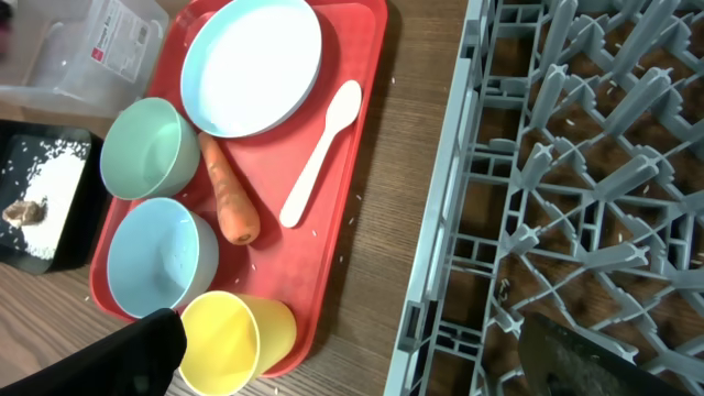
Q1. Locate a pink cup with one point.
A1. not in the image

Q2. Alignment to the red tray near (x=369, y=66), two components please: lateral and vertical. Don't use digits.
A2. two centimetres to the right and four centimetres up

